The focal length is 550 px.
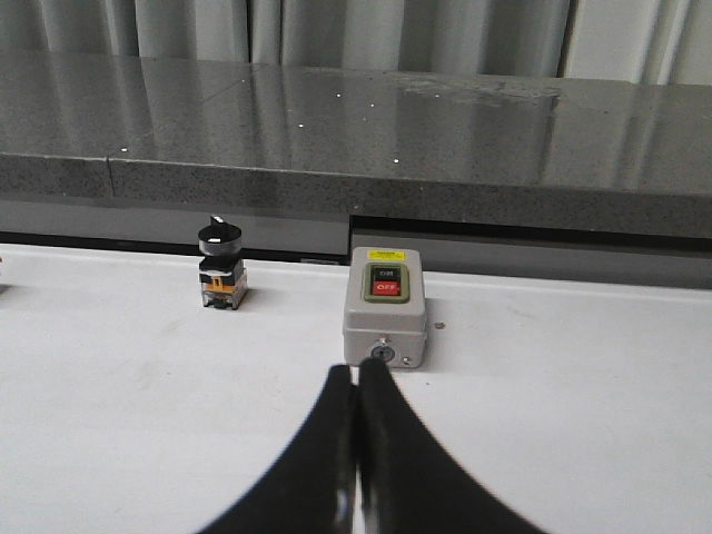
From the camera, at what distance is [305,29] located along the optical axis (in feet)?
3.432

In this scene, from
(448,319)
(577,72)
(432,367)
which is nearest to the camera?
(432,367)

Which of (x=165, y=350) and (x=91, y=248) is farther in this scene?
(x=91, y=248)

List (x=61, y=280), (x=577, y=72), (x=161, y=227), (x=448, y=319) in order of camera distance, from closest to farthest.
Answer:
(x=448, y=319), (x=61, y=280), (x=161, y=227), (x=577, y=72)

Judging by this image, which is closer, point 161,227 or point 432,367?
point 432,367

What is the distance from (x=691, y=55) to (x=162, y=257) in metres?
0.974

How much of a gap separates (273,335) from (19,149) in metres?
0.306

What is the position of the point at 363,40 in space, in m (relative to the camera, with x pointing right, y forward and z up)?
(0.021, 1.074, 0.417)

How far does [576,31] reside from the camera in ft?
3.261

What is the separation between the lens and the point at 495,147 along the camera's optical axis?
58.4 centimetres

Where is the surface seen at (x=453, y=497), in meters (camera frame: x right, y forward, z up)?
(0.012, 0.067, -0.029)

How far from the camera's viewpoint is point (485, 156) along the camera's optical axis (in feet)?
1.812

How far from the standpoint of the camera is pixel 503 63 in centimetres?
106.4

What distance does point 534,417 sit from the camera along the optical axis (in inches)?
14.21

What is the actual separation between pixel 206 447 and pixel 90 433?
73mm

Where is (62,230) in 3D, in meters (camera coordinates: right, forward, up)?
(-0.290, 0.553, 0.023)

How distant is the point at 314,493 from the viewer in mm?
68

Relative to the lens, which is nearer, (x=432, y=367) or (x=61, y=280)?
(x=432, y=367)

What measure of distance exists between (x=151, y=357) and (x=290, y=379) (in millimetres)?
105

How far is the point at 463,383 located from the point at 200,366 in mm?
188

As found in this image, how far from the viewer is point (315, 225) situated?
1.736 feet

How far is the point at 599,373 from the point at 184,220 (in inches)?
15.25

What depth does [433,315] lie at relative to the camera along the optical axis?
1.520 ft
